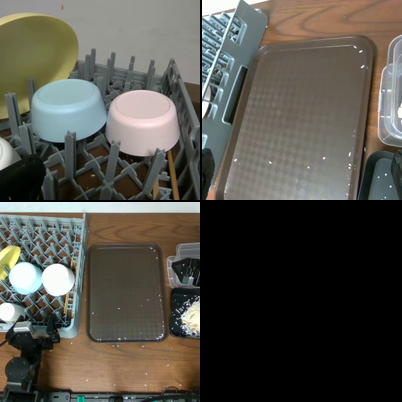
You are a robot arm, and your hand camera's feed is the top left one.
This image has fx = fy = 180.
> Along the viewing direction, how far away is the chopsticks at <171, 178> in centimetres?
26.2 centimeters
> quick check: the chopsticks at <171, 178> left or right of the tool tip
right
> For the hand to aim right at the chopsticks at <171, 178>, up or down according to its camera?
down
